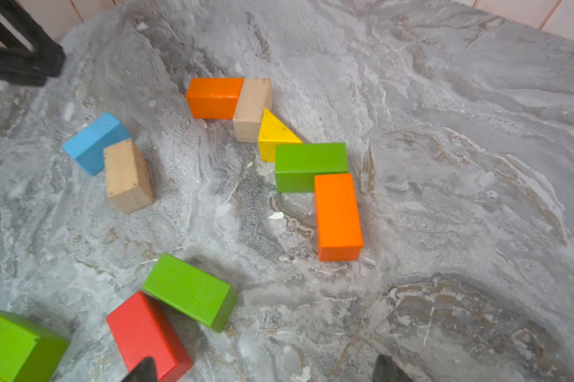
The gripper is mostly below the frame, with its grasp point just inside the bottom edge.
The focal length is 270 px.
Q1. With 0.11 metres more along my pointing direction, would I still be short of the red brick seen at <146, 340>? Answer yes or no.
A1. No

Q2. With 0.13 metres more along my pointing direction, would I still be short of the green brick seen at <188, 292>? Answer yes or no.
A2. No

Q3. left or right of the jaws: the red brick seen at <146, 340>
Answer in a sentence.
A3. To grasp the red brick seen at <146, 340>, the jaws have to slide left.

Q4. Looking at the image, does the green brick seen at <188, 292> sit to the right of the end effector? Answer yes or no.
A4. No

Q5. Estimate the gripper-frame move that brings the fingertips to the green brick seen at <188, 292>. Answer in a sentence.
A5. The hand-frame displacement from the fingertips to the green brick seen at <188, 292> is 0.056 metres left, 0.040 metres down and 0.084 metres forward.

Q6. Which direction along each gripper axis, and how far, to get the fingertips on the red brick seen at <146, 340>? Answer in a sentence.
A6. The fingertips will meet the red brick seen at <146, 340> after a gripper-frame move of 0.080 metres left, 0.059 metres down and 0.063 metres forward.

